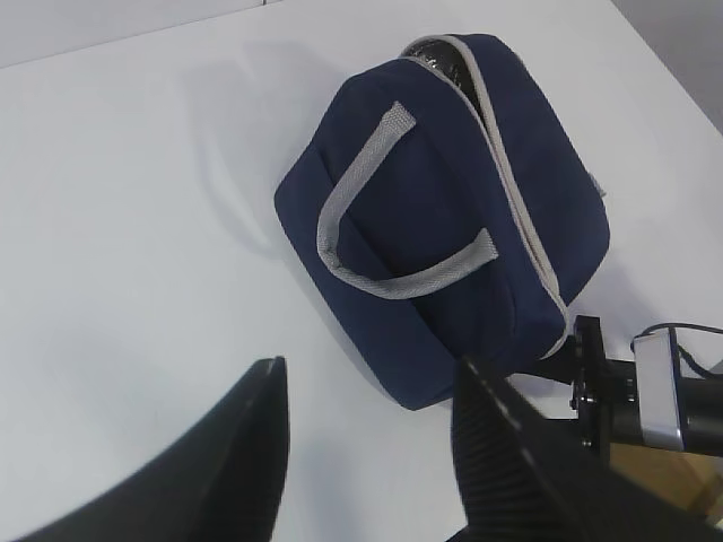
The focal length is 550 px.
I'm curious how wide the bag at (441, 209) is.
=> 23.4 centimetres, roughly.
